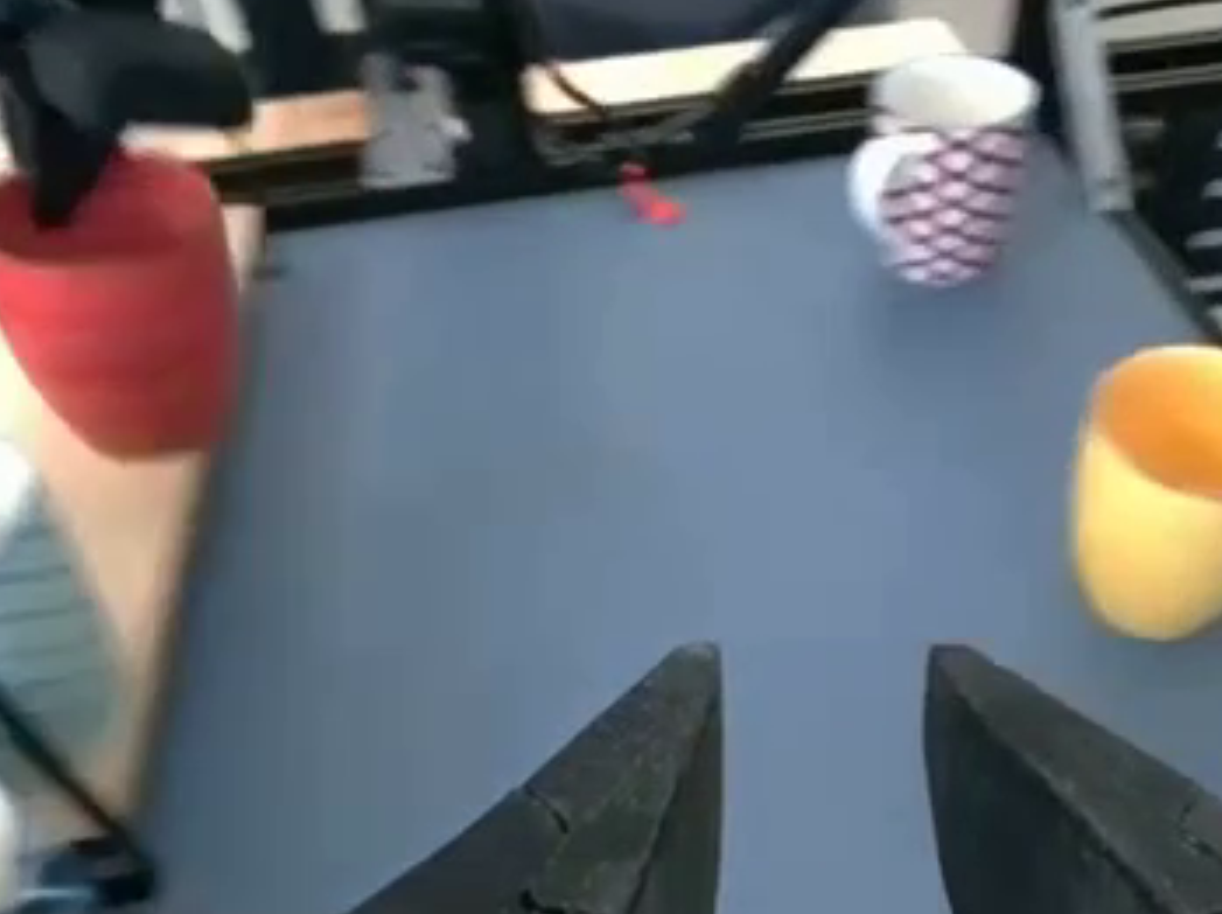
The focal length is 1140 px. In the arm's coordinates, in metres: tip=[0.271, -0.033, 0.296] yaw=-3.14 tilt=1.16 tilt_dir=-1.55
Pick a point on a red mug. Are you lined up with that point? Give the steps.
Red mug: at (110, 292)
Going straight down, the gripper lands: below the image
Error right in the image: about -0.253 m
Error up in the image: about 0.298 m
Image right, in the arm's axes = (cos(yaw), sin(yaw)) = (cos(-3.14), sin(-3.14)) = (-1.000, -0.002)
Image up, in the arm's axes = (-sin(yaw), cos(yaw)) = (0.002, -1.000)
Move = error right * image right + error up * image up = -0.253 * (-1.000, -0.002) + 0.298 * (0.002, -1.000) = (0.254, -0.297) m
New position = tip + move = (0.271, -0.033) + (0.254, -0.297) = (0.525, -0.330) m
Distance to move = sqrt(0.254^2 + (-0.297)^2) = 0.391 m
Lined up (within 0.02 m)? 0.391 >= 0.02, so no
